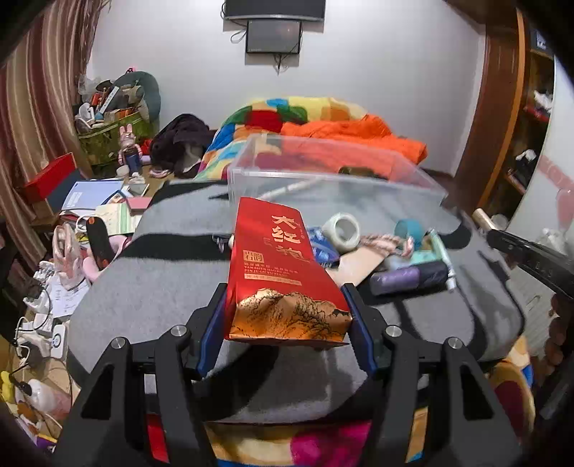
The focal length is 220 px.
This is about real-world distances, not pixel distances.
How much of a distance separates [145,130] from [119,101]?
0.368 meters

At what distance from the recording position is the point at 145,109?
126.8cm

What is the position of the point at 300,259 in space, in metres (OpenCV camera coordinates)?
(0.008, 0.016, 0.126)

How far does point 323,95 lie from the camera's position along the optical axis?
154.3 cm

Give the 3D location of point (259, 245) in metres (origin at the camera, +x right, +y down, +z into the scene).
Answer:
(-0.016, 0.008, 0.125)

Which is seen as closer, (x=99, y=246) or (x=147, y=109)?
(x=99, y=246)

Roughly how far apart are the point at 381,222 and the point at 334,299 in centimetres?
17.8

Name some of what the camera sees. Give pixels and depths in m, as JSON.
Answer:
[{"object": "red packet", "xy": [283, 266], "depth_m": 0.113}]

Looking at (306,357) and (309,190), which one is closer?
(306,357)

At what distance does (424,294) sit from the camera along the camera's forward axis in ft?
0.602

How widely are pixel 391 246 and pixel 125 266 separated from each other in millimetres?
287

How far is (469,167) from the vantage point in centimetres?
170.1

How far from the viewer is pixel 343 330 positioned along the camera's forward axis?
91 millimetres

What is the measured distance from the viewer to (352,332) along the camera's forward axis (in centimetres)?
8.9

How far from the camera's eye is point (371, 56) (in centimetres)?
127.8

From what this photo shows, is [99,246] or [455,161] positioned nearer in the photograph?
[99,246]

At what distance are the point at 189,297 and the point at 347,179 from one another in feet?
0.605

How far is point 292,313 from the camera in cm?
8.9
